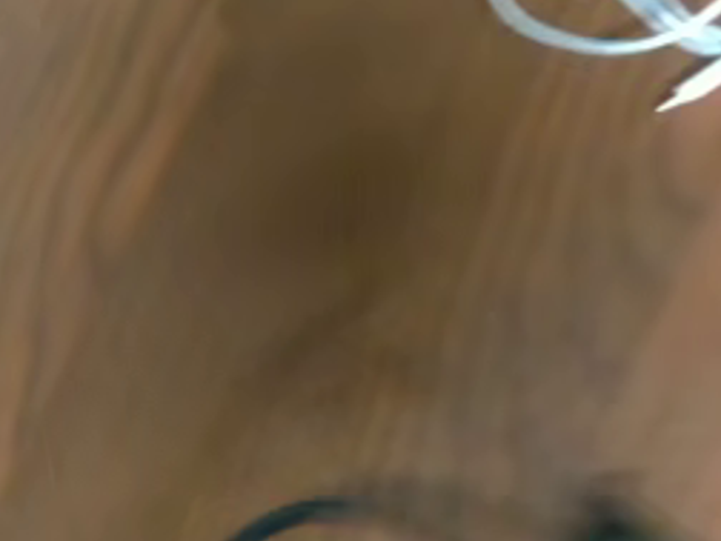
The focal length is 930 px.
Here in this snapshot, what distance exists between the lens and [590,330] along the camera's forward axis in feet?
0.939

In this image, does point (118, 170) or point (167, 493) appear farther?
point (118, 170)

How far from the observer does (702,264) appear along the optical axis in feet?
0.920

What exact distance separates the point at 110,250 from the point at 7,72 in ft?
0.353

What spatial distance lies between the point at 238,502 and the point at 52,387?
0.090 meters

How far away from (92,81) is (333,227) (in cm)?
13.1

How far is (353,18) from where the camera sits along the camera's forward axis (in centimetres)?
34.1

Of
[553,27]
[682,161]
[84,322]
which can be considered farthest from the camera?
[84,322]

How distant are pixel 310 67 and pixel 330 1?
2.6 cm

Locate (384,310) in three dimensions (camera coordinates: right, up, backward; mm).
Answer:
(7, -13, -309)

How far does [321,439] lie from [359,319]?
4.1 cm

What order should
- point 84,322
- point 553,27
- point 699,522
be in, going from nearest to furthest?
point 699,522 → point 553,27 → point 84,322

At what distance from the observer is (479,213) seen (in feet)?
1.005

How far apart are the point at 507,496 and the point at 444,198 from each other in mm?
95

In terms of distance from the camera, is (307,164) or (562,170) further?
(307,164)

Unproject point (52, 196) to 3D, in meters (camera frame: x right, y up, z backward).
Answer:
(-0.126, 0.031, -0.367)

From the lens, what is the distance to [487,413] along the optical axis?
290mm

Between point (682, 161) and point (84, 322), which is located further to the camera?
point (84, 322)

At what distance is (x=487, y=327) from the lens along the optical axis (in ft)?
0.973

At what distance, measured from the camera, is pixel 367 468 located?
298mm

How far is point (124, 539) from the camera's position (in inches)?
12.54

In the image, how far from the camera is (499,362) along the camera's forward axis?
29.3 centimetres

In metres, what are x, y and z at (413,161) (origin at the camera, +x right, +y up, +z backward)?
(0.017, 0.036, -0.318)
